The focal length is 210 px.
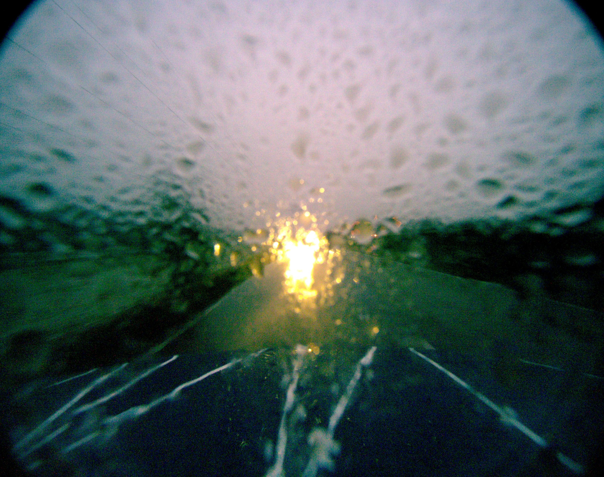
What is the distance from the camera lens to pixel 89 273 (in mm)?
31303

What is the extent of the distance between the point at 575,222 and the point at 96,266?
189ft

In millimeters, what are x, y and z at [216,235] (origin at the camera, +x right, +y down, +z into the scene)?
(-6294, -395, 15462)

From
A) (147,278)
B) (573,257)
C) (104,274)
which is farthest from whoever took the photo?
(104,274)

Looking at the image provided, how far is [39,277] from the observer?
28.3 m

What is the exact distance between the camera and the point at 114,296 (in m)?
18.8

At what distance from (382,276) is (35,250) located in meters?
124

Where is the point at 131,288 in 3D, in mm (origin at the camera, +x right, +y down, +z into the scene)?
(-17810, 4930, 22010)

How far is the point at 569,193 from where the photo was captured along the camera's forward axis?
27.0 ft

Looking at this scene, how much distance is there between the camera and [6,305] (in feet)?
54.9

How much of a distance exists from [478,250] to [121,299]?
3267 centimetres

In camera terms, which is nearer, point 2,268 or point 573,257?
point 573,257

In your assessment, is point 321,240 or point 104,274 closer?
point 104,274

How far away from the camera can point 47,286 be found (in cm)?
2287

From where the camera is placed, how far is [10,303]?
56.3ft

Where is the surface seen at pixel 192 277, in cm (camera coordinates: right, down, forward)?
(-591, 197, 1129)

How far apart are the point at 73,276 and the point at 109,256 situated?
38.8 meters

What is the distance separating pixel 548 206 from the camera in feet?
31.1

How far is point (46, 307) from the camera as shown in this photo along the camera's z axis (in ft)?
52.6

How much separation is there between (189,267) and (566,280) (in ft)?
53.4

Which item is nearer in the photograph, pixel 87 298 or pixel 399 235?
pixel 87 298

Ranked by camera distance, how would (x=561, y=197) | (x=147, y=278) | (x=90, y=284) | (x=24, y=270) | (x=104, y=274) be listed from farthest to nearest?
1. (x=24, y=270)
2. (x=104, y=274)
3. (x=147, y=278)
4. (x=90, y=284)
5. (x=561, y=197)

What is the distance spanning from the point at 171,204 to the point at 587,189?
62.2 feet
